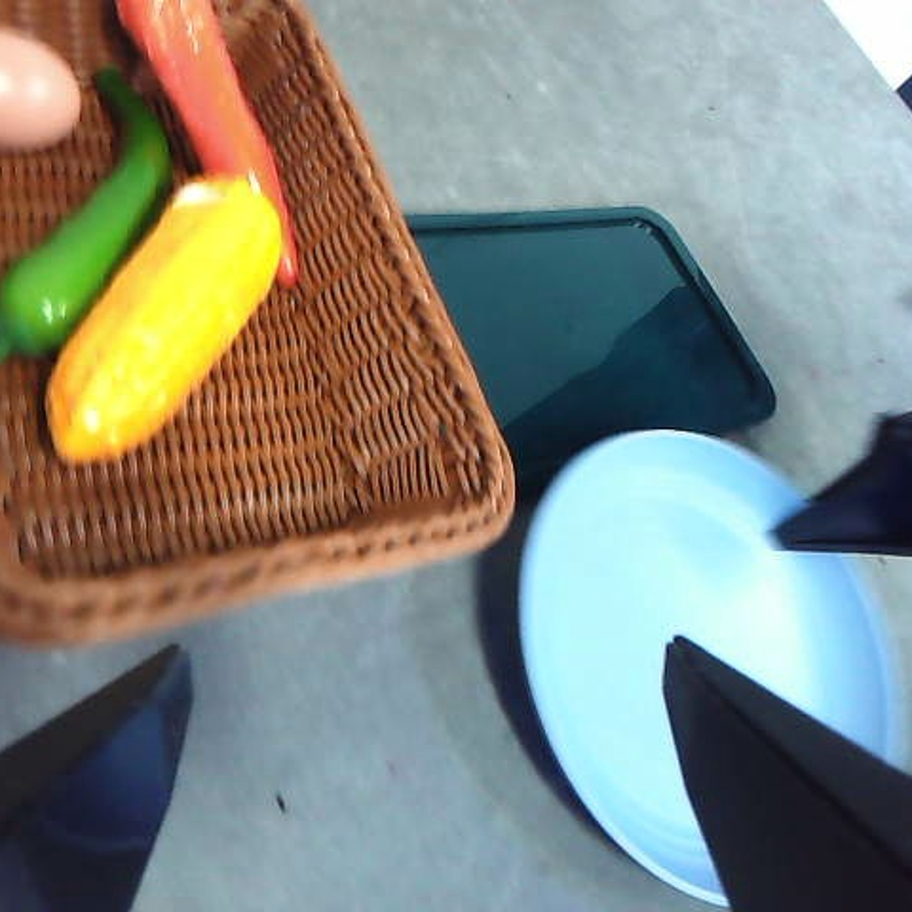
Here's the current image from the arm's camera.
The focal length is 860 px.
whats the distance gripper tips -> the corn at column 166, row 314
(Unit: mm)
Approx. 218 mm

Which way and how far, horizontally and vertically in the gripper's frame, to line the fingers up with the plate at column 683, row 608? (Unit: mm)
121 mm to the right / 144 mm down

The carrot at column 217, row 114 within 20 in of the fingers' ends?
Yes

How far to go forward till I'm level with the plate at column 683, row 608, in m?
Approx. 0.260 m

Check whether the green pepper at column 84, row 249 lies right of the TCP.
No

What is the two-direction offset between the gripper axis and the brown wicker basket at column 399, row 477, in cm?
1.3 cm to the left / 5.9 cm down

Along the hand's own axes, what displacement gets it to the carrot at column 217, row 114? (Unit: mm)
92 mm to the left / 79 mm up / 295 mm forward

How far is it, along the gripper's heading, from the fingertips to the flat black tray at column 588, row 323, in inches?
Approx. 15.3 in

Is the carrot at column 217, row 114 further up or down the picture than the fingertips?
Up

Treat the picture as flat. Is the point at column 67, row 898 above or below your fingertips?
Below

